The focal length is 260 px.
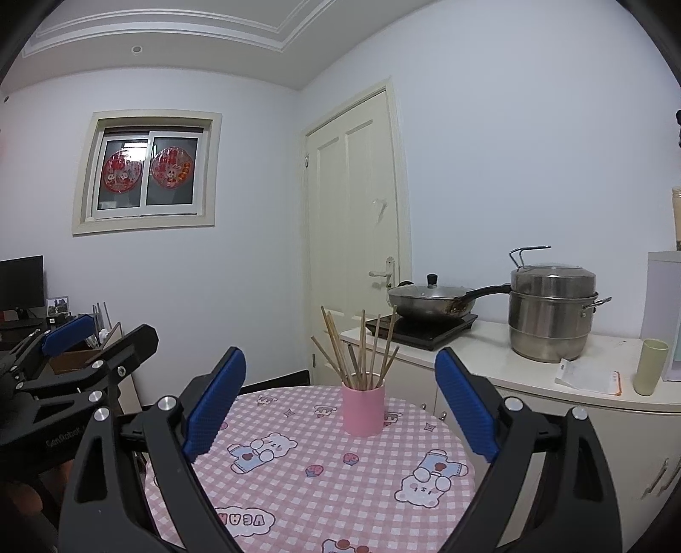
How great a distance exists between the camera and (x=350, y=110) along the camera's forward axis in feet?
4.777

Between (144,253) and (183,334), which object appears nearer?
(144,253)

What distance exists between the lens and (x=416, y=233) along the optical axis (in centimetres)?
119.5

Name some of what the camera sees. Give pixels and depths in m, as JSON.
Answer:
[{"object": "stacked stainless steamer pot", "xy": [551, 312], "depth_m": 0.475}]

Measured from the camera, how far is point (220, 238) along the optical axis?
161.5cm

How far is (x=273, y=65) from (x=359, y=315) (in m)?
1.973

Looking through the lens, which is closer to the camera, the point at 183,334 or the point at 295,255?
the point at 183,334

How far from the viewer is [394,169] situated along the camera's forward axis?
1249 mm

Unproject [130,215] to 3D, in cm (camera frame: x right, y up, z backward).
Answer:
(-137.0, 40.7, -128.2)

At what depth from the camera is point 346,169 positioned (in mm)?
1541

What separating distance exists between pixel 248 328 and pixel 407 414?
4.890 ft

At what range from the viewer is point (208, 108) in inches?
57.16

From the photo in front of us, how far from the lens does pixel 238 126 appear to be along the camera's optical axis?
1618mm

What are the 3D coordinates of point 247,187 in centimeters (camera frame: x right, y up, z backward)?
(-65.1, 63.3, -170.8)

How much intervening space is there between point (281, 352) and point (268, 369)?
6.77 inches

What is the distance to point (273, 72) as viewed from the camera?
1586mm

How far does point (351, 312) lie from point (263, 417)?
1.145 m

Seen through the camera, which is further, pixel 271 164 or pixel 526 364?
pixel 271 164
